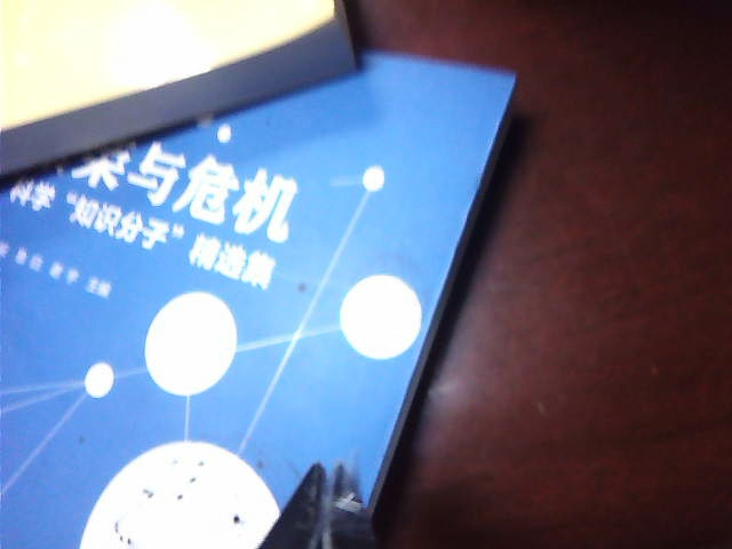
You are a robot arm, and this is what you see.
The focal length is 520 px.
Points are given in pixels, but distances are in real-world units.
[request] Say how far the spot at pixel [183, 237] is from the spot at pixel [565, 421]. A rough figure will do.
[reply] 12 cm
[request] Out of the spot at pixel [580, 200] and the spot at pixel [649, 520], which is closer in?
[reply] the spot at pixel [649, 520]
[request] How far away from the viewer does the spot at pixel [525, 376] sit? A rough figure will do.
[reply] 14 cm
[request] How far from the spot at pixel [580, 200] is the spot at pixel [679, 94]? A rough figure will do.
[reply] 4 cm
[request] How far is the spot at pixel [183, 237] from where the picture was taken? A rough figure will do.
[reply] 16 cm
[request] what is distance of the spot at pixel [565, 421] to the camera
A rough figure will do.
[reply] 13 cm
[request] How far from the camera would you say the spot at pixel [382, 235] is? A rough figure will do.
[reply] 14 cm
